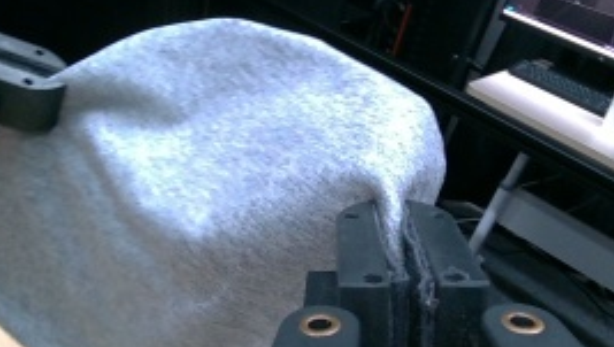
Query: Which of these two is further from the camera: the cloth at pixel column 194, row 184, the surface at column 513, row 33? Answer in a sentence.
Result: Ranking the cloth at pixel column 194, row 184 and the surface at column 513, row 33 by depth, the farther comes out as the surface at column 513, row 33.
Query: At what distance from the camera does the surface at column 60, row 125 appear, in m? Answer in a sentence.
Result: In camera coordinates, the surface at column 60, row 125 has a depth of 0.194 metres.
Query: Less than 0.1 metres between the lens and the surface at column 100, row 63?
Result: no
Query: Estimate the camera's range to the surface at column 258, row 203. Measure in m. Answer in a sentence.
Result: The camera is separated from the surface at column 258, row 203 by 0.163 metres.
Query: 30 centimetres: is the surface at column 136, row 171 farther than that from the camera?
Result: no
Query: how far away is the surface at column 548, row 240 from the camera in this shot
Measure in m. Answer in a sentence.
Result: In this image, the depth of the surface at column 548, row 240 is roughly 1.495 metres.
